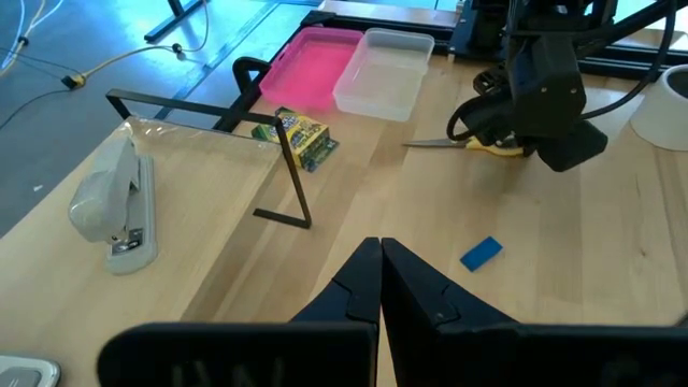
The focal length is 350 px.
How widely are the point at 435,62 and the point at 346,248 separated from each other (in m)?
0.424

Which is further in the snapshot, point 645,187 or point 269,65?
point 269,65

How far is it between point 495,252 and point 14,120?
2813mm

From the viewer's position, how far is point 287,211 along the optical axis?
469mm

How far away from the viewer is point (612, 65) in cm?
58.6

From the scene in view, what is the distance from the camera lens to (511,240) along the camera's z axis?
420 millimetres

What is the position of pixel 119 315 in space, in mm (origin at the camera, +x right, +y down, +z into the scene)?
(-161, 84, 244)

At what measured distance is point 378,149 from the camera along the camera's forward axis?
52.7 centimetres

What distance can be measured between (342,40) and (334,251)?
47.9 cm

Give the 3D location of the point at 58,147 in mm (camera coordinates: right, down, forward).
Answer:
(-1604, -274, 1913)

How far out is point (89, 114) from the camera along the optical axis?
2.077 m

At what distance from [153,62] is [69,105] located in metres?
0.582

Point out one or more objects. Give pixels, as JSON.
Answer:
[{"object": "clear bin", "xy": [386, 75]}]

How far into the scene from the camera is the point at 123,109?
368mm

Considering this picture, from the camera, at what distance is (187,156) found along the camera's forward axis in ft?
1.104

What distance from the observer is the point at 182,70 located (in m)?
2.303

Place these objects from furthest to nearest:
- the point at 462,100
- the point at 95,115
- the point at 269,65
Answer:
the point at 95,115, the point at 269,65, the point at 462,100

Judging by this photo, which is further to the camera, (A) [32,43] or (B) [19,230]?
(A) [32,43]
